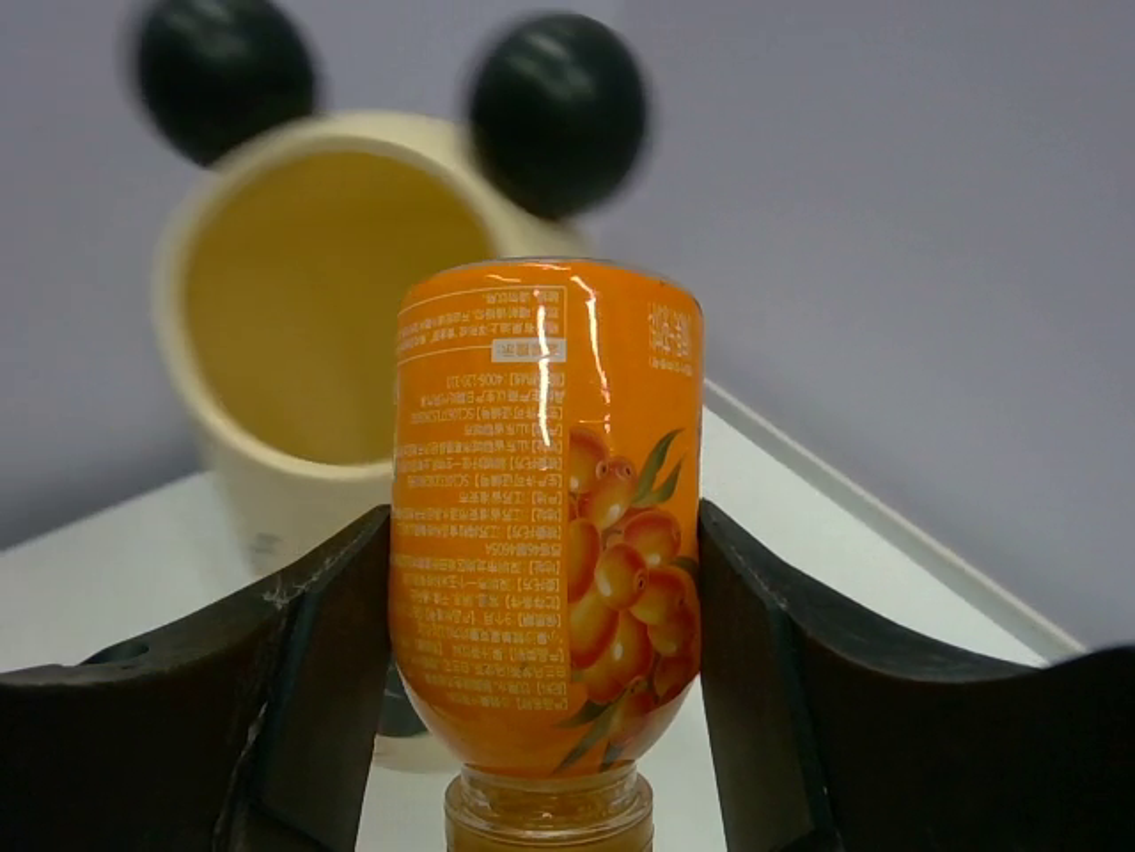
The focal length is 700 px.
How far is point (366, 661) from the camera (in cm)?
11.8
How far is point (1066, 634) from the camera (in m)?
0.51
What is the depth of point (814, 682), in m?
0.07
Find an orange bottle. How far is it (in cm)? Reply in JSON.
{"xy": [545, 616], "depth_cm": 11.2}
